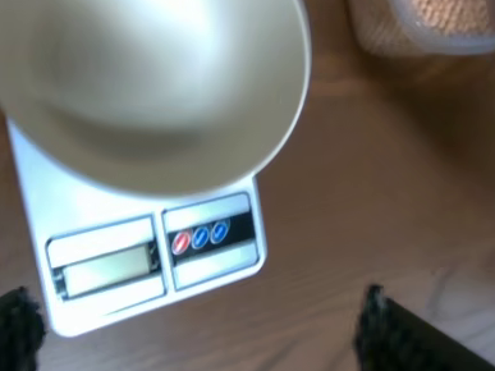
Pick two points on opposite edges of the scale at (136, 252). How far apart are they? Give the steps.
True size ≈ 15.2 cm
Edge pixels: (31, 231), (255, 183)
Apparent size = √((255 − 31)² + (231 − 183)²) = 229 px
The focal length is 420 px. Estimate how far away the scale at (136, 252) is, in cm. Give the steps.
Distance from the camera = focal length × true size / apparent size = 420 × 15.2 / 229 = 27.9 cm
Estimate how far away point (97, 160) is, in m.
0.218
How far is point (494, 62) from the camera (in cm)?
47.7
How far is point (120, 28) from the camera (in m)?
0.257
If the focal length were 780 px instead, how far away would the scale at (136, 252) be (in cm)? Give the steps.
Distance from the camera = focal length × true size / apparent size = 780 × 15.2 / 229 = 51.8 cm
